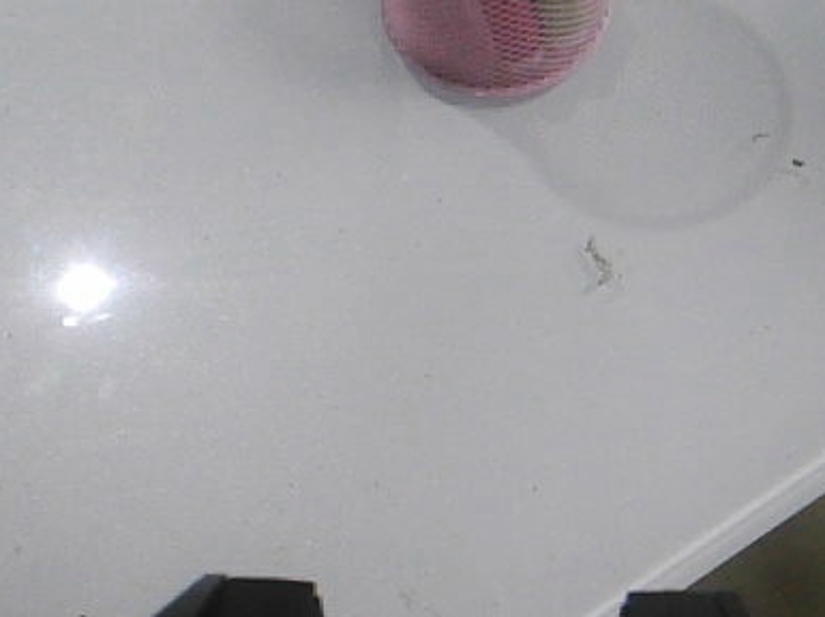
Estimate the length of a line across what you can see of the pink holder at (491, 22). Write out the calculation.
Actual size ~ 7.4 cm
Edge pixels: (384, 22), (605, 22)
Size in the image = 605 - 384 = 221 px
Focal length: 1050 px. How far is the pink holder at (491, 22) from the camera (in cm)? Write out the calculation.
Depth = focal length * actual size / size in the image = 1050 * 7.4 / 221 = 35.2 cm
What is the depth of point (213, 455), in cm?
33.0
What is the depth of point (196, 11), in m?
0.378
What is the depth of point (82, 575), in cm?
32.1
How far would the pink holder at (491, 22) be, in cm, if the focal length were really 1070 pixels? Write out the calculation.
Depth = focal length * actual size / size in the image = 1070 * 7.4 / 221 = 35.8 cm
